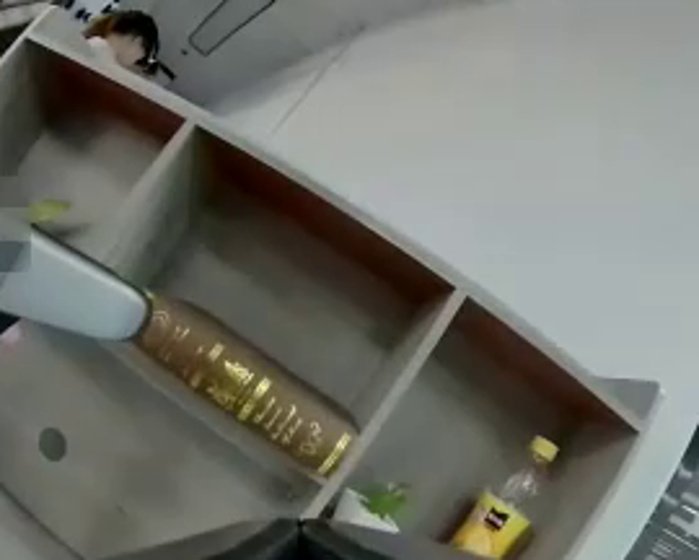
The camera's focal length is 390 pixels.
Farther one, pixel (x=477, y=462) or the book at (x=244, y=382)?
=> The farther one is pixel (x=477, y=462).
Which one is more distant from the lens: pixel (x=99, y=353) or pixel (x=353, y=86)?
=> Pixel (x=353, y=86) is more distant.
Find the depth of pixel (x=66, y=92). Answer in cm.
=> It's roughly 48.1 centimeters from the lens.
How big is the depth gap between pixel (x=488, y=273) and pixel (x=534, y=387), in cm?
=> 28.4 centimeters more distance.
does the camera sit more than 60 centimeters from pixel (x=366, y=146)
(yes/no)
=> yes
